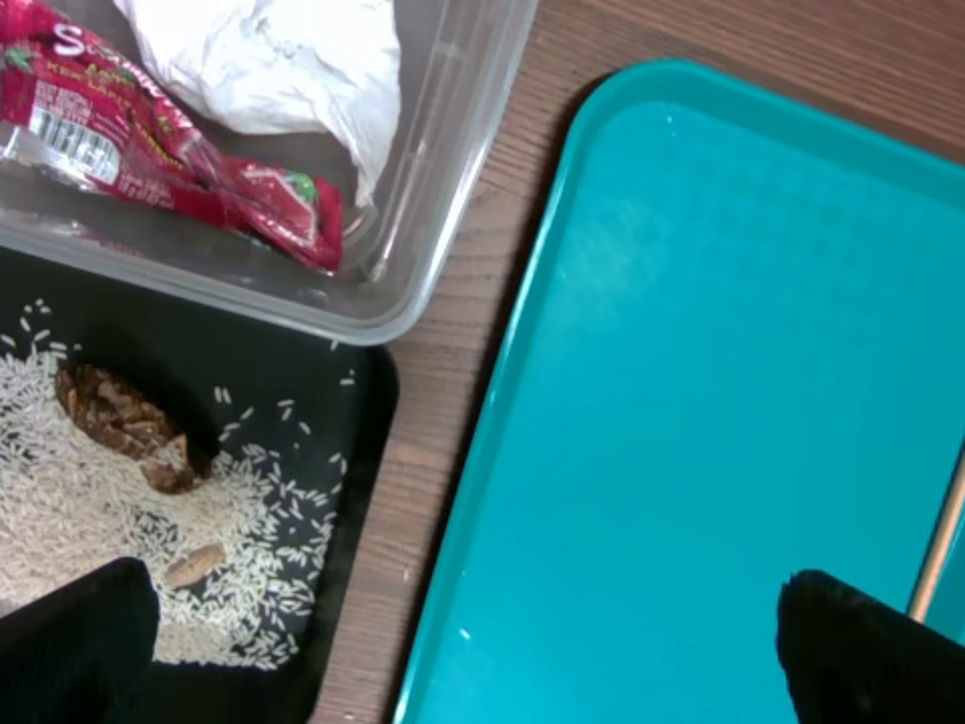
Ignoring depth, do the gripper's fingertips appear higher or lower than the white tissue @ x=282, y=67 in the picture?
lower
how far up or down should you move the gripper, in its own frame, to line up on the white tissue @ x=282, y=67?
up 6.5 centimeters
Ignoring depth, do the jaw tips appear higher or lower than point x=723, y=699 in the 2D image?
higher
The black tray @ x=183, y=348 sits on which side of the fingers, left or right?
left
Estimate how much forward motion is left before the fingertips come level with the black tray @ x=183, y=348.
about 18.2 centimeters
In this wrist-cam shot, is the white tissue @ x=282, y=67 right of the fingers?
no
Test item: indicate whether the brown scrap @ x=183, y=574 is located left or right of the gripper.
left
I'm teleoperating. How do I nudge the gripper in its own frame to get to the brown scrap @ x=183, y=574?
left 12.9 centimeters, down 14.3 centimeters, forward 15.1 centimeters
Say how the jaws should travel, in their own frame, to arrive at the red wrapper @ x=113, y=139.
left 13.3 centimeters, up 4.1 centimeters, forward 18.4 centimeters
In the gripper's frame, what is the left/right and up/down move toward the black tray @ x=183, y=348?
left 12.2 centimeters, down 4.5 centimeters
